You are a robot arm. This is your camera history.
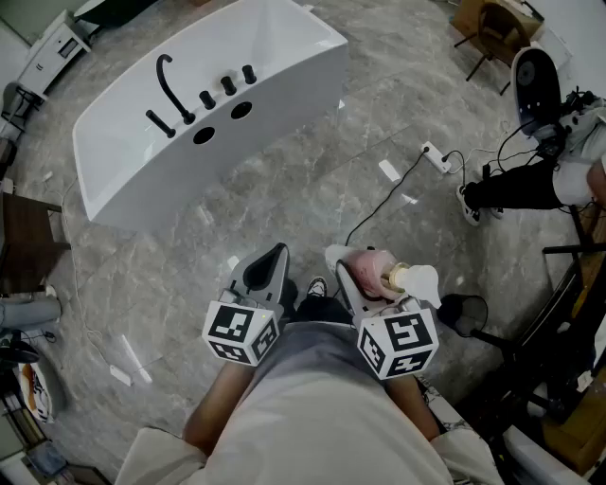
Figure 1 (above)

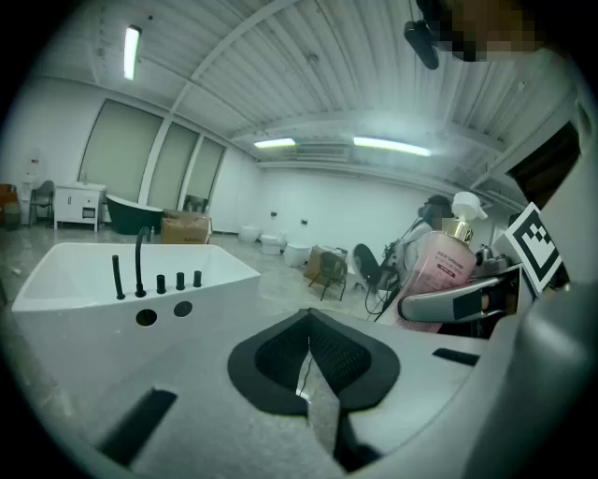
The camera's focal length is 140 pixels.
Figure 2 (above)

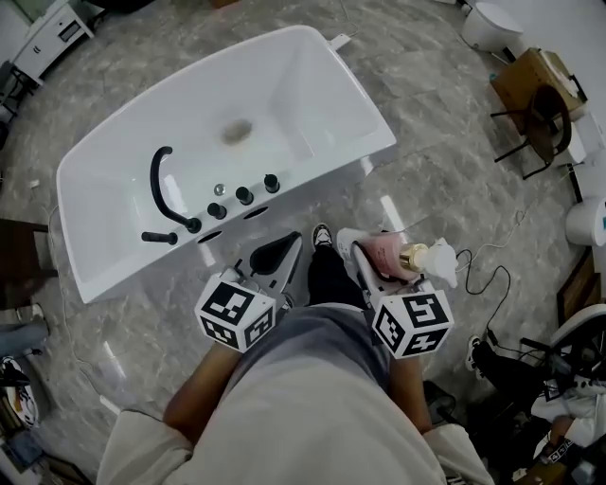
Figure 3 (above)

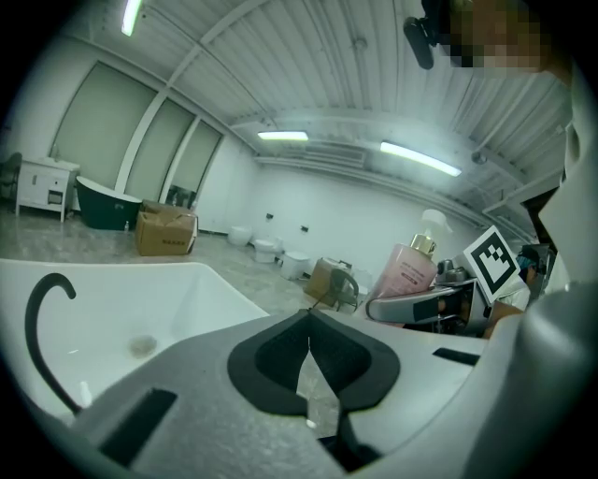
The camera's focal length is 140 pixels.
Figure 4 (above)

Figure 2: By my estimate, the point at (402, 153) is 2.2 meters from the camera.
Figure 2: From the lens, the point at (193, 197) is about 3.3 meters away.
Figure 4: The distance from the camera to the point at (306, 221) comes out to 3.5 meters.
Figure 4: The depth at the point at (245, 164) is 3.7 meters.
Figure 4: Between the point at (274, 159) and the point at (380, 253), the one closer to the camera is the point at (380, 253).
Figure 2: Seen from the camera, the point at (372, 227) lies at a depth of 3.1 meters.
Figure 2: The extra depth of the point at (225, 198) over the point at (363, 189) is 0.8 meters.
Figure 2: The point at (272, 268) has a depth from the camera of 2.8 meters.
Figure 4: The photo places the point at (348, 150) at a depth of 2.4 meters.
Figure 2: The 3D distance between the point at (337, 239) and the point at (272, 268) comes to 1.7 meters.
